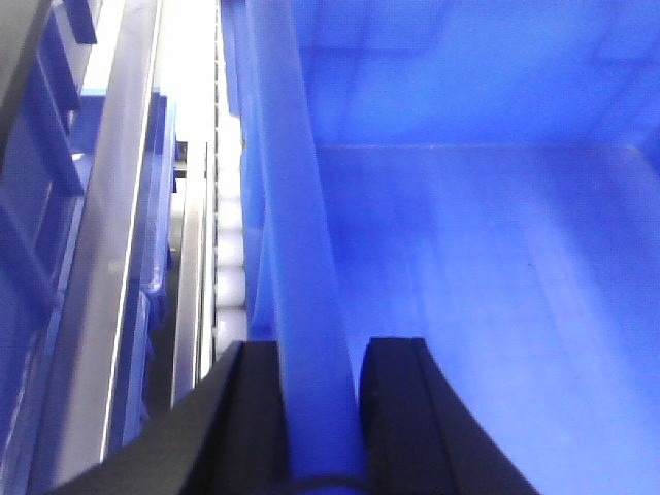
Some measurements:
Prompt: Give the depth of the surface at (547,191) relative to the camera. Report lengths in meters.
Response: 0.36 m

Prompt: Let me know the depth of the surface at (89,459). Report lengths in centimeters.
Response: 28 cm

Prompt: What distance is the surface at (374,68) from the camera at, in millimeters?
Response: 300 mm

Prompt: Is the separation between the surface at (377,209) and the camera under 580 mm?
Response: yes

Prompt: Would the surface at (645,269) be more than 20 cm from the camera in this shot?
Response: yes

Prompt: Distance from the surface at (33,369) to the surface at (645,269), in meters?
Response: 0.40 m

